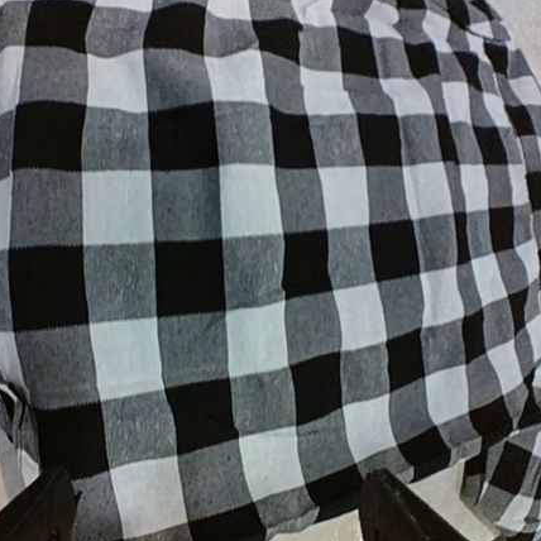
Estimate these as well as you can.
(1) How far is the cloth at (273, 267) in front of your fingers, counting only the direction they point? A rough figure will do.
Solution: 0.16 meters.
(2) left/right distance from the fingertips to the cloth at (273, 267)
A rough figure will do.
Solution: Right 0.03 meters.
